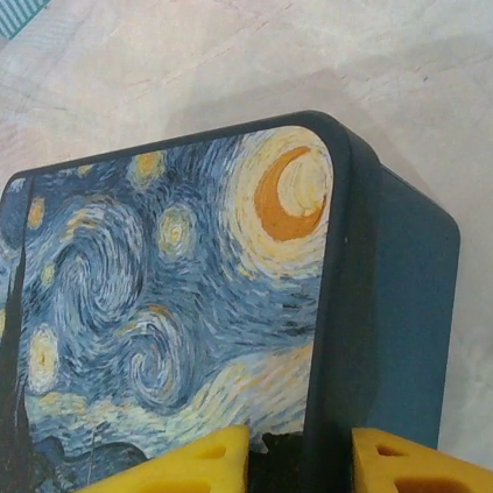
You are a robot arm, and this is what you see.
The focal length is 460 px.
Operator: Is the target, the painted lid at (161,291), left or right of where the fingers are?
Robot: left
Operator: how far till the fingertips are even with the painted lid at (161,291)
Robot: 3.6 centimeters
